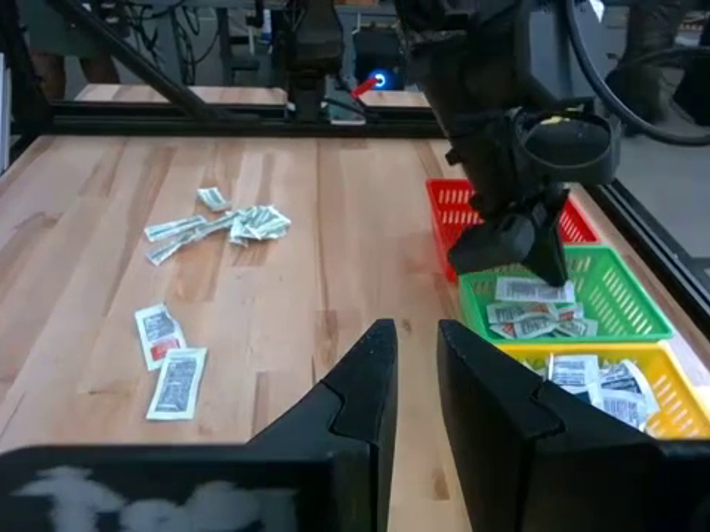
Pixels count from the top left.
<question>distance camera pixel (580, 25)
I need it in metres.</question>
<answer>~0.262 m</answer>
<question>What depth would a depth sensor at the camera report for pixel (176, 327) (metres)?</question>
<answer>~0.416 m</answer>
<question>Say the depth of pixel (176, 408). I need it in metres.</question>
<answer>~0.356 m</answer>
